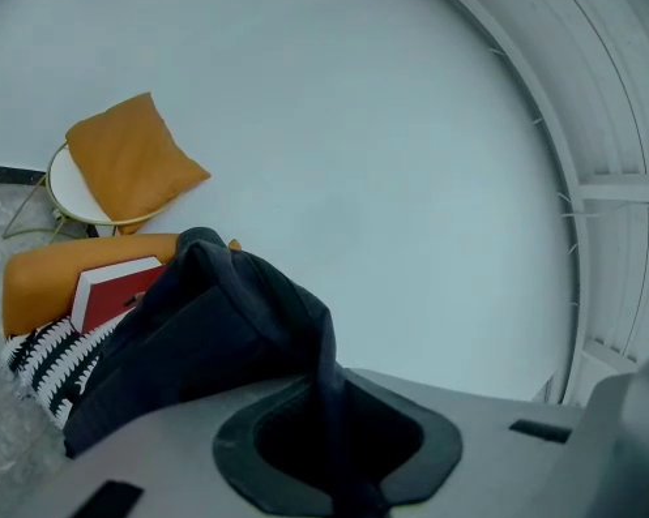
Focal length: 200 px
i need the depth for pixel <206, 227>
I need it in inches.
29.9in
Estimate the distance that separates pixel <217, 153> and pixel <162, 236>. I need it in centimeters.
39.7cm
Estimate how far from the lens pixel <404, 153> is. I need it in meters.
0.812m
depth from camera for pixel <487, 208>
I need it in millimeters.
899mm
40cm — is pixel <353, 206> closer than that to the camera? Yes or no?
No
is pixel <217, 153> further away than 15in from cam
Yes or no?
Yes
